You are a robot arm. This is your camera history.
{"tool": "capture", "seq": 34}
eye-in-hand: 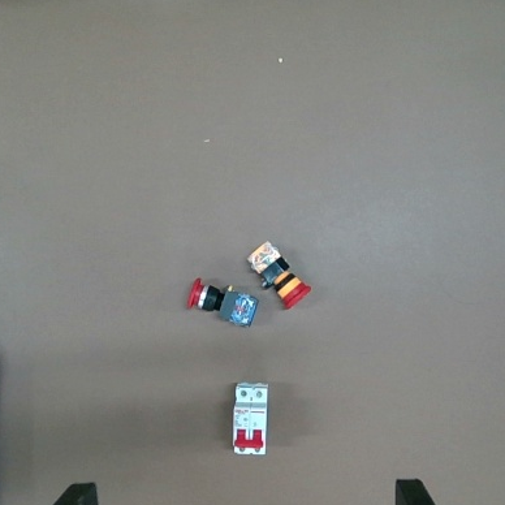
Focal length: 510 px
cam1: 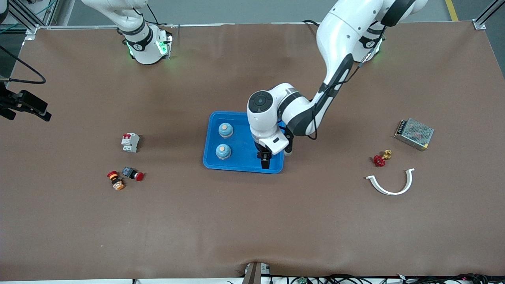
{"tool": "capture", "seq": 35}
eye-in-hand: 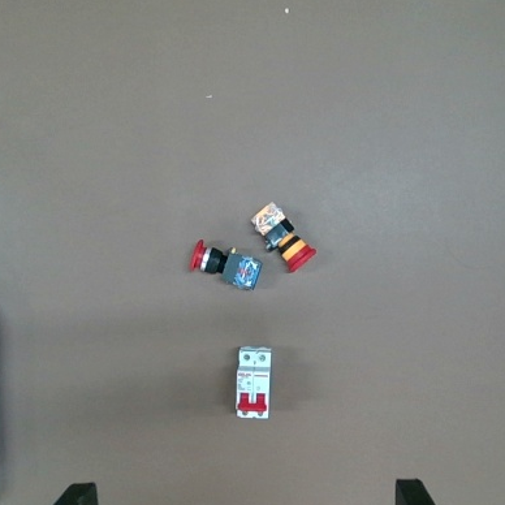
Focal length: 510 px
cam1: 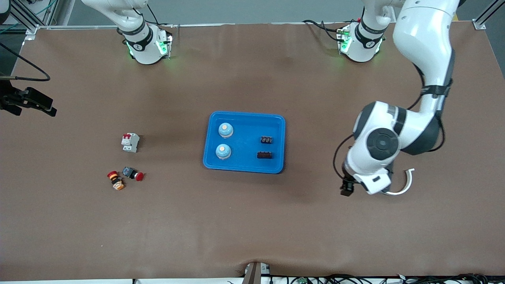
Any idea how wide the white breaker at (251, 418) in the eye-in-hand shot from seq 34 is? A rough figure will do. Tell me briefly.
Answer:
37mm wide.
